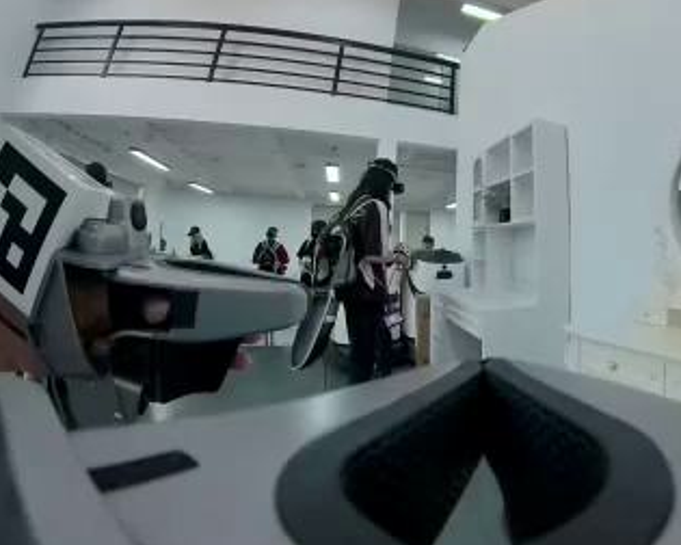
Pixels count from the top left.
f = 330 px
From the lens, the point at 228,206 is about 267.7 inches away.
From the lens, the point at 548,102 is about 67.3 inches away.
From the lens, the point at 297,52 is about 146.5 inches away.
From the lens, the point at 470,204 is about 111.8 inches away.
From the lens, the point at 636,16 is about 33.1 inches away.
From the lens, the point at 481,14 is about 146.8 inches away.
